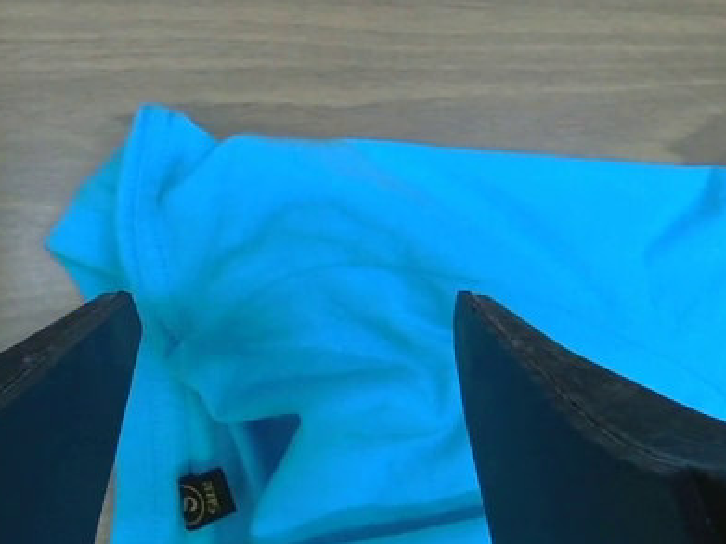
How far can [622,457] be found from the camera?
0.07m

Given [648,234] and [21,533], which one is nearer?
[21,533]

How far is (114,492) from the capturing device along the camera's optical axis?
224mm

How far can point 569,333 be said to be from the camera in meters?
0.25

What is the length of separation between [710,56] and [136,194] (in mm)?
209

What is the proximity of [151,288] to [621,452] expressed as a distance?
0.518ft

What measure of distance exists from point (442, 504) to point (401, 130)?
122mm

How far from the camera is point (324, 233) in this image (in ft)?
0.73

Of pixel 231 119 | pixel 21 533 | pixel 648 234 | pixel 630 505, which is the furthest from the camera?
pixel 648 234

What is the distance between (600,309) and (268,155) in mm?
124

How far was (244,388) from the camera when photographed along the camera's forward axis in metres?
0.22

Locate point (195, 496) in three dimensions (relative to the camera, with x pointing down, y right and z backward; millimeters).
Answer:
(68, -51, -222)

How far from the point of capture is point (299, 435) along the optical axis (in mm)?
222

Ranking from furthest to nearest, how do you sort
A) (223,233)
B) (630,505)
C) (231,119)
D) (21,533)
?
(231,119), (223,233), (21,533), (630,505)

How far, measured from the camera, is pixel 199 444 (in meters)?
0.23

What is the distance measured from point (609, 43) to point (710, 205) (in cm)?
6.7

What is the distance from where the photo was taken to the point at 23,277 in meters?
0.22

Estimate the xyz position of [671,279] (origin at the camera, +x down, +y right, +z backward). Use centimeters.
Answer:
(0.2, 10.6, -25.6)

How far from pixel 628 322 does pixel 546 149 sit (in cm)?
6.5

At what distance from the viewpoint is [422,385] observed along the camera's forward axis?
23.4 centimetres

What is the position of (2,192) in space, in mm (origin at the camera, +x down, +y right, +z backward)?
(-24, -111, -216)

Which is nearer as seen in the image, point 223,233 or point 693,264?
point 223,233

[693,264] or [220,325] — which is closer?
[220,325]
